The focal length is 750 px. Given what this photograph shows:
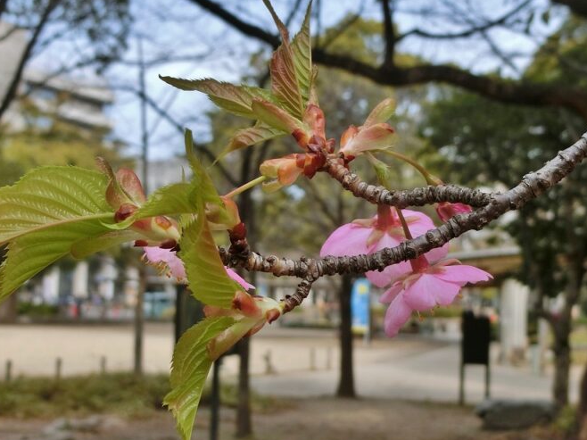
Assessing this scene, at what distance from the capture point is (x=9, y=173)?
1859 centimetres

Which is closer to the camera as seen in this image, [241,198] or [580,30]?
[241,198]

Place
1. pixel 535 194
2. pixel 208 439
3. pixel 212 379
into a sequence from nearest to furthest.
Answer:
pixel 535 194 → pixel 212 379 → pixel 208 439

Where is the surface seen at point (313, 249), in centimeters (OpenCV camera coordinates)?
(43, 63, 1593)

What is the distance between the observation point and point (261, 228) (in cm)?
1473

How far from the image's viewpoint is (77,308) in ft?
110

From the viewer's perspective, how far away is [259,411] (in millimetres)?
10150

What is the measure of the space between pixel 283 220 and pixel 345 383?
13.8 feet

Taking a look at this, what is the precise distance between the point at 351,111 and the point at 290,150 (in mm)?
2693

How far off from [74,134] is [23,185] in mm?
13082

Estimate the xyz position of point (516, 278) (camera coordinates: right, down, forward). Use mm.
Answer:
(3174, 837, 10669)

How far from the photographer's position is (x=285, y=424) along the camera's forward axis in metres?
9.20

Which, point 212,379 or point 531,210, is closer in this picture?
point 212,379

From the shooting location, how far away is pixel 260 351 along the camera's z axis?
792 inches

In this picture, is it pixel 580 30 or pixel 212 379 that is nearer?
pixel 212 379

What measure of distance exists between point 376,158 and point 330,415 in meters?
9.73

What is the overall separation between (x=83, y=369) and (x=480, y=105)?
8.82 meters

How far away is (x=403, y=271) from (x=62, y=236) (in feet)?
1.01

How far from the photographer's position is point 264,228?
14959 mm

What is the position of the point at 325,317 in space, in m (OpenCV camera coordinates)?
(1.50, 4.61, 35.39)

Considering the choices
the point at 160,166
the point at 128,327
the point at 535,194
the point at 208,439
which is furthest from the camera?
the point at 128,327

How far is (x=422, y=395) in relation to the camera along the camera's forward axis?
41.0ft

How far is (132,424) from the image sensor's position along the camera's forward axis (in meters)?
8.99
